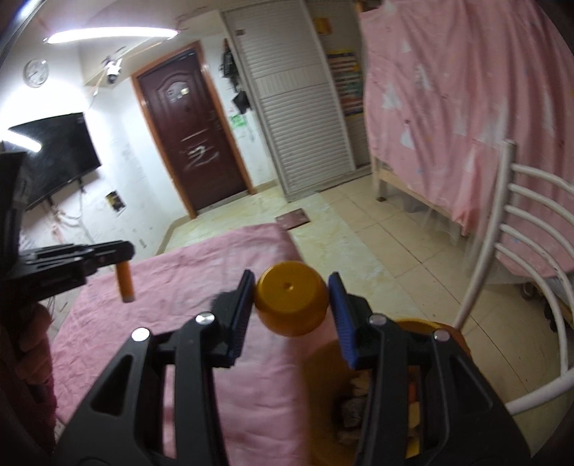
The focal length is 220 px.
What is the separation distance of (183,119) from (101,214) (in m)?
1.496

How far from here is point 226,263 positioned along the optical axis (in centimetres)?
31.2

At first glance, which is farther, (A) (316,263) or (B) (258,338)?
(A) (316,263)

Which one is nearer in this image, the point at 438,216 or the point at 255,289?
the point at 255,289

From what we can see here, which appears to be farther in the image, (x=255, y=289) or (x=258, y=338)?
(x=258, y=338)

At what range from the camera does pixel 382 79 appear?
43.96 inches

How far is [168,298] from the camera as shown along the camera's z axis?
0.918 ft

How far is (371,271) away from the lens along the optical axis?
46.53 inches

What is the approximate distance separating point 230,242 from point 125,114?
2748 millimetres

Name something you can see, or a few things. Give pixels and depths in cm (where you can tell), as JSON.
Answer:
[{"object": "clock", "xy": [36, 73]}, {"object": "dark wooden door", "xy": [190, 143], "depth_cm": 234.1}, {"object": "TV", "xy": [50, 154]}, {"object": "white chair", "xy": [494, 220]}, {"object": "white louvred wardrobe", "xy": [301, 108], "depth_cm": 179.5}]

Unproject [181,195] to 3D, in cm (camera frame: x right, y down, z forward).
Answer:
(-135.9, -38.5, 249.2)

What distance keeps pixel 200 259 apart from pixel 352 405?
383mm

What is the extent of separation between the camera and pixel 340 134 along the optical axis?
1.984 m

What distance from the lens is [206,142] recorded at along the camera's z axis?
239.3 centimetres

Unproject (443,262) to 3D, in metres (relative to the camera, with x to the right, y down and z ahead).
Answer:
(0.866, 0.208, 1.019)

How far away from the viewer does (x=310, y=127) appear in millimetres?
1896

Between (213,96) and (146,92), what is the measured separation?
2.983 feet

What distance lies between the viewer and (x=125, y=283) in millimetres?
164
